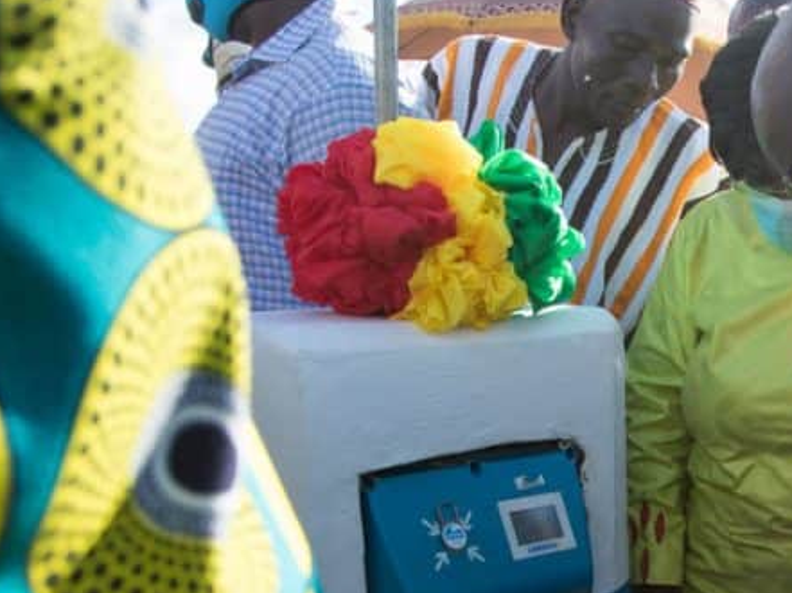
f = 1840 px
Guess how far the blue face mask at (x=232, y=0) is from the lens. (Unit: m)
The camera is separated from the blue face mask at (x=232, y=0) by 2.52 m.

Is the ribbon rosette at (x=426, y=227) or is point (x=701, y=290) the farther one from the camera?
Comparing the ribbon rosette at (x=426, y=227) with point (x=701, y=290), the object at greater depth is point (x=701, y=290).

Depth reading at the yellow ribbon rosette at (x=475, y=239)? (Unit: m)
The depth at the yellow ribbon rosette at (x=475, y=239) is 1.87 m.

Estimate the camera's range to point (x=18, y=79). (Unit: m)
The estimated depth of point (x=18, y=79) from the camera is 0.90 m.

Measure the yellow ribbon rosette at (x=475, y=239) to the ribbon rosette at (x=426, y=227), straight line. (Unit: m)
Straight-line distance, the yellow ribbon rosette at (x=475, y=239) to the ribbon rosette at (x=426, y=227): 0.06 m.

